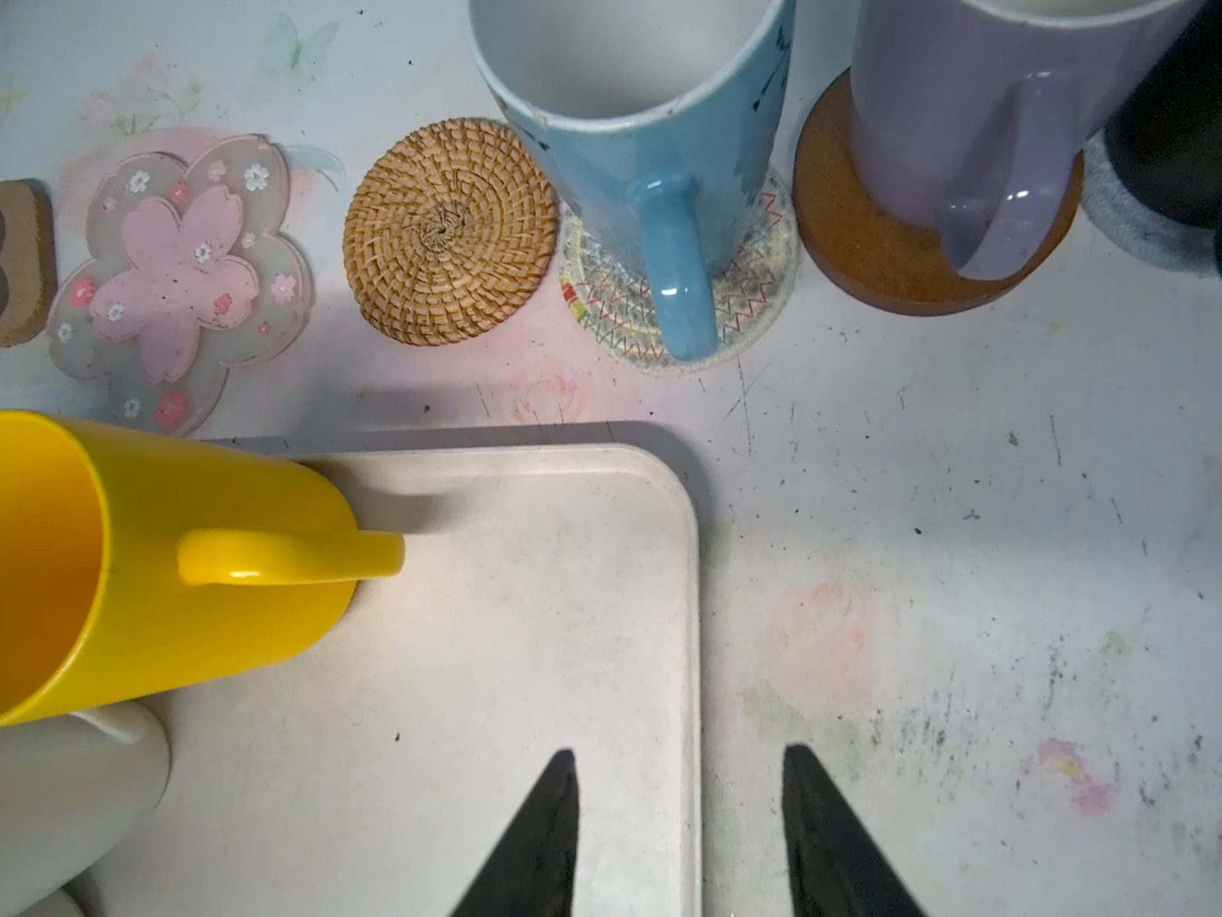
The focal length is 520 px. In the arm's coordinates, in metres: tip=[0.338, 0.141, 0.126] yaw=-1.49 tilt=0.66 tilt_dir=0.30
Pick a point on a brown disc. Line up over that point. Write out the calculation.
Brown disc: at (879, 256)
Where the gripper would land: (719, 665)
Offset right in the image ≈ 0.066 m
Offset up in the image ≈ 0.152 m
Image right, in the arm's axes = (cos(yaw), sin(yaw)) = (cos(-1.49), sin(-1.49)) = (0.081, -0.997)
Image up, in the arm's axes = (-sin(yaw), cos(yaw)) = (0.997, 0.081)
Move = offset right × image right + offset up × image up = 0.066 × (0.081, -0.997) + 0.152 × (0.997, 0.081) = (0.157, -0.053) m
Goal = tip + move = (0.338, 0.141) + (0.157, -0.053) = (0.495, 0.088) m
Distance to move = √(0.157² + (-0.053)²) = 0.166 m
Lined up already (within 0.02 m)? 0.166 ≥ 0.02, so no
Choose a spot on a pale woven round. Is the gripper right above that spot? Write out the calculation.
Pale woven round: at (451, 215)
Where the gripper would land: (719, 665)
Offset right in the image ≈ -0.127 m
Offset up in the image ≈ 0.191 m
Image right, in the arm's axes = (cos(yaw), sin(yaw)) = (cos(-1.49), sin(-1.49)) = (0.081, -0.997)
Image up, in the arm's axes = (-sin(yaw), cos(yaw)) = (0.997, 0.081)
Move = offset right × image right + offset up × image up = -0.127 × (0.081, -0.997) + 0.191 × (0.997, 0.081) = (0.180, 0.142) m
Goal = tip + move = (0.338, 0.141) + (0.180, 0.142) = (0.518, 0.283) m
Distance to move = √(0.180² + 0.142²) = 0.229 m
Lined up (within 0.02 m)? 0.229 ≥ 0.02, so no
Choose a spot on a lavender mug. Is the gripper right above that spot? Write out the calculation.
Lavender mug: at (986, 84)
Where the gripper would land: (719, 665)
Offset right in the image ≈ 0.078 m
Offset up in the image ≈ 0.152 m
Image right, in the arm's axes = (cos(yaw), sin(yaw)) = (cos(-1.49), sin(-1.49)) = (0.081, -0.997)
Image up, in the arm's axes = (-sin(yaw), cos(yaw)) = (0.997, 0.081)
Move = offset right × image right + offset up × image up = 0.078 × (0.081, -0.997) + 0.152 × (0.997, 0.081) = (0.158, -0.065) m
Goal = tip + move = (0.338, 0.141) + (0.158, -0.065) = (0.496, 0.076) m
Distance to move = √(0.158² + (-0.065)²) = 0.171 m
Lined up (within 0.02 m)? 0.171 ≥ 0.02, so no
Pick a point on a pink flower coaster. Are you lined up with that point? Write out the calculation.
Pink flower coaster: at (186, 300)
Where the gripper would land: (719, 665)
Offset right in the image ≈ -0.279 m
Offset up in the image ≈ 0.163 m
Image right, in the arm's axes = (cos(yaw), sin(yaw)) = (cos(-1.49), sin(-1.49)) = (0.081, -0.997)
Image up, in the arm's axes = (-sin(yaw), cos(yaw)) = (0.997, 0.081)
Move = offset right × image right + offset up × image up = -0.279 × (0.081, -0.997) + 0.163 × (0.997, 0.081) = (0.140, 0.291) m
Goal = tip + move = (0.338, 0.141) + (0.140, 0.291) = (0.478, 0.432) m
Distance to move = √(0.140² + 0.291²) = 0.323 m
Lined up (within 0.02 m)? 0.323 ≥ 0.02, so no
